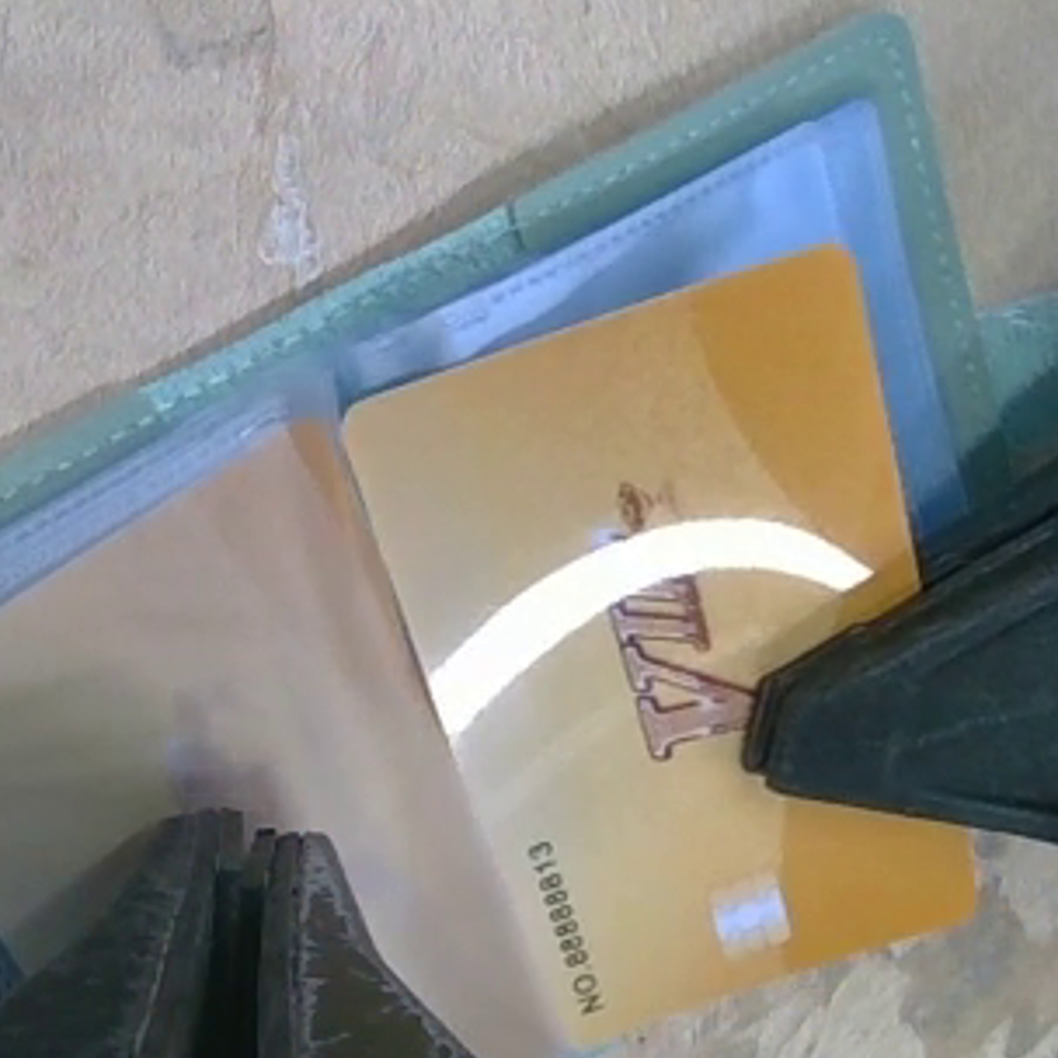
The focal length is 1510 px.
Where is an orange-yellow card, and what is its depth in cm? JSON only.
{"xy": [628, 485], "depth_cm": 15.8}
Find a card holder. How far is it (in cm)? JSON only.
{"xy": [802, 154], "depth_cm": 17.5}
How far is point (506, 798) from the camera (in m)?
0.170
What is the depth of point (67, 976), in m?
0.100
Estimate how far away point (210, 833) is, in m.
0.135
